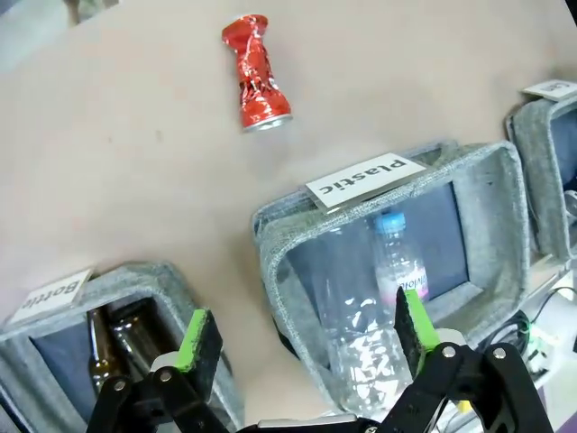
Work out how far the spot at pixel x=23, y=135 is from the camera's viewpoint.
A) 5.4 inches
B) 11.7 inches
Answer:
B) 11.7 inches
The spot at pixel x=61, y=74 is how far from the spot at pixel x=447, y=65?
A) 19.4 inches
B) 11.9 inches
Answer:
A) 19.4 inches
What is the true 3D distance from the spot at pixel x=23, y=135 to the spot at pixel x=342, y=353?
A) 19.0 inches
B) 39.3 inches
C) 9.2 inches
Answer:
A) 19.0 inches
